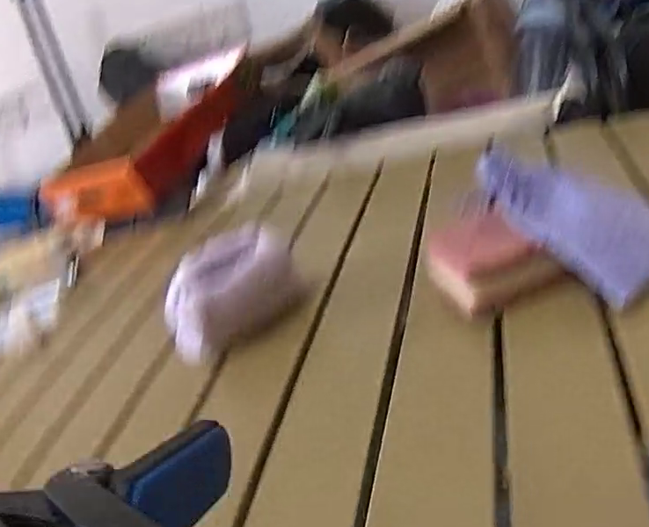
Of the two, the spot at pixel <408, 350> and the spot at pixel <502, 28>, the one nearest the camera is the spot at pixel <408, 350>.
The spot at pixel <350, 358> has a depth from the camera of 15.0in.
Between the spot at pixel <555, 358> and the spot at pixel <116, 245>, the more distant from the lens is the spot at pixel <116, 245>.
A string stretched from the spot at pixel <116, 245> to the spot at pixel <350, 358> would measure 20.4in.
